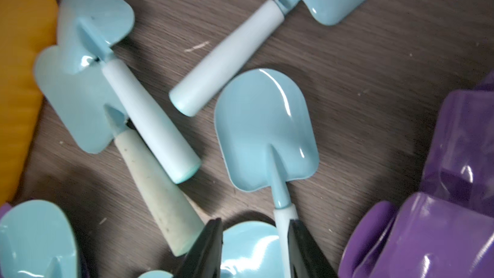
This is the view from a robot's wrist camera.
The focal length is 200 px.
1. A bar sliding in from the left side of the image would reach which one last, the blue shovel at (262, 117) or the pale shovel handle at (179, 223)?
The blue shovel
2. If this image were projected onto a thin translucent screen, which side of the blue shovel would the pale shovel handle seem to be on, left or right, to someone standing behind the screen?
Right
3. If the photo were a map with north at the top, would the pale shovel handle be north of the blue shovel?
No
